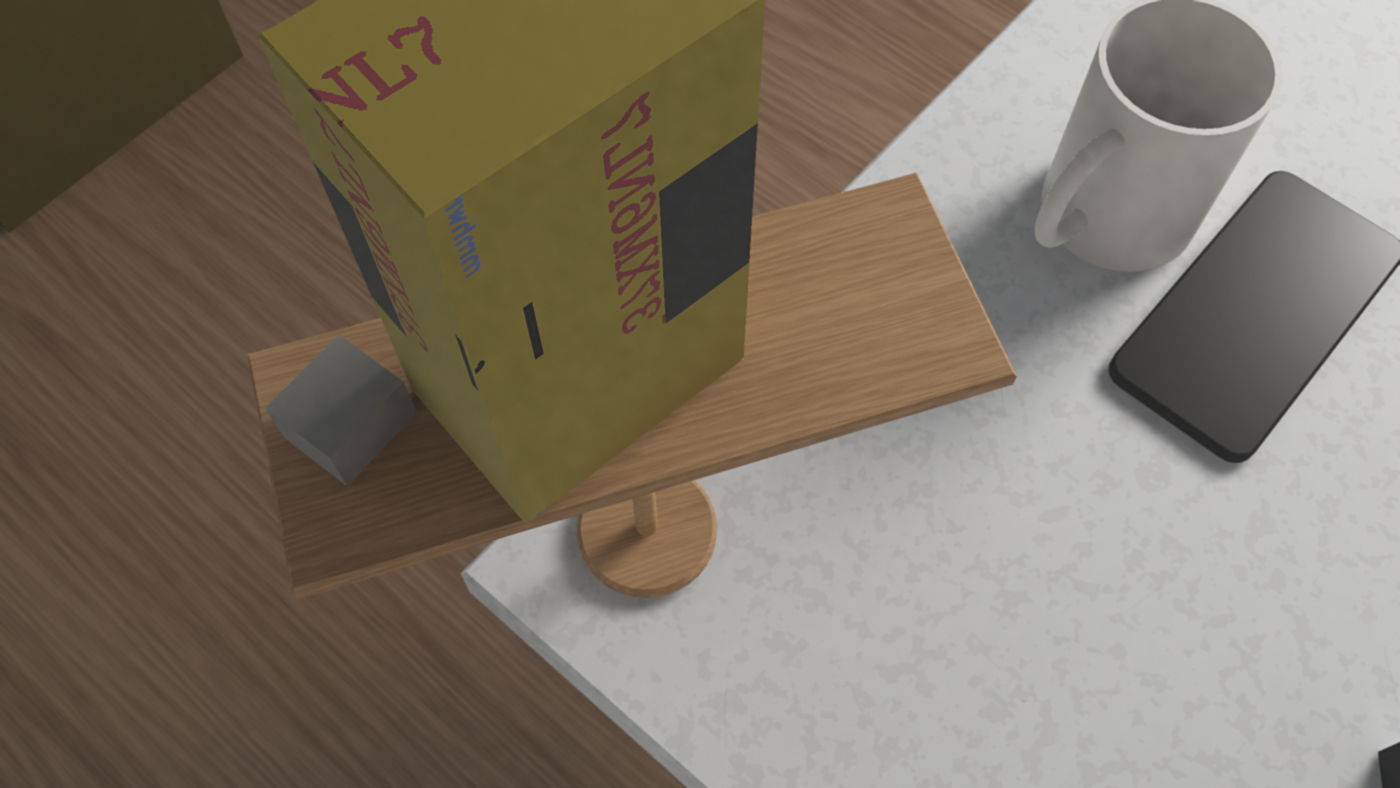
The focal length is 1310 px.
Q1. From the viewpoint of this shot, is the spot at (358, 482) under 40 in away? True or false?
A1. True.

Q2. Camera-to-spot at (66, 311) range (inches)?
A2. Roughly 63.8 in.

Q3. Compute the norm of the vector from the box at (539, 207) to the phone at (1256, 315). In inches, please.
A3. Roughly 17.9 in.

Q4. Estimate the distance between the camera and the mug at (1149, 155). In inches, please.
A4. Roughly 22.6 in.

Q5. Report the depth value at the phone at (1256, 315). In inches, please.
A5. Roughly 24.8 in.

